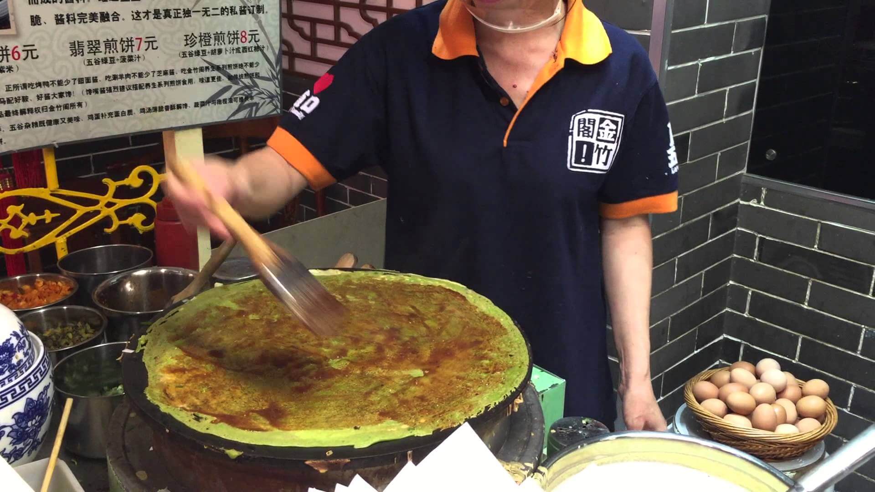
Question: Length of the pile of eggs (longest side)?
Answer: roughly 0.3 m

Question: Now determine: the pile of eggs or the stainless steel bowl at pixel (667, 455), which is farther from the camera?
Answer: the pile of eggs

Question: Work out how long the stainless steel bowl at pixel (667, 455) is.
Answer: roughly 0.2 m

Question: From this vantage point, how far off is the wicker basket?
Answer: roughly 2.2 m

